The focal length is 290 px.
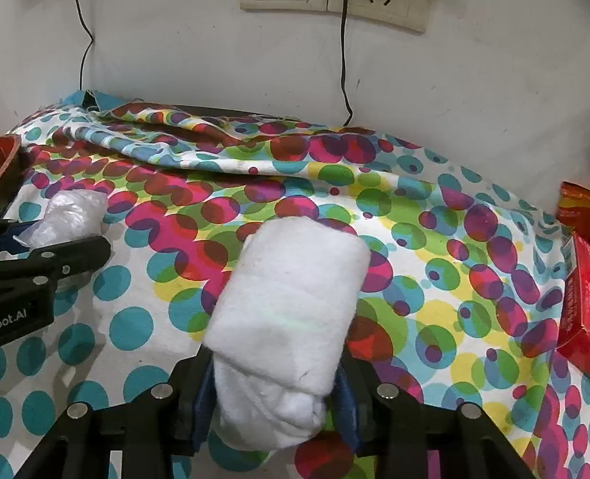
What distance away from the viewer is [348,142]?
24.1 cm

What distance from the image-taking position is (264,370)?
77 mm

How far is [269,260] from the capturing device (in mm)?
89

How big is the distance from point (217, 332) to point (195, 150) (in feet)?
0.581

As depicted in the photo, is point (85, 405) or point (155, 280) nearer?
point (85, 405)

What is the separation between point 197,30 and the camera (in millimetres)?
246

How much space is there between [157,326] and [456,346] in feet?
0.504

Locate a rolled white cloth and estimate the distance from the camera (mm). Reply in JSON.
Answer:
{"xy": [287, 315], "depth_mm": 82}

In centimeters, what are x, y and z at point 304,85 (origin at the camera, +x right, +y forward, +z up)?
(1.2, 26.3, 15.4)

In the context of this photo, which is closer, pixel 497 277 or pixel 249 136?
pixel 497 277

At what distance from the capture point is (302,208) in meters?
0.188

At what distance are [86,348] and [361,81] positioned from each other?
11.58 inches

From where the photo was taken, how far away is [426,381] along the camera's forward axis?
0.380 feet

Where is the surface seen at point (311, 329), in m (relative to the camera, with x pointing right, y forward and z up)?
(0.005, 0.082, -0.026)

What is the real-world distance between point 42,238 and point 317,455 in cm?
17.6

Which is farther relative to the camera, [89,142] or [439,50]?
[89,142]

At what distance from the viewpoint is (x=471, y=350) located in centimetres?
12.7

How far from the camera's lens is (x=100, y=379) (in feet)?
0.336
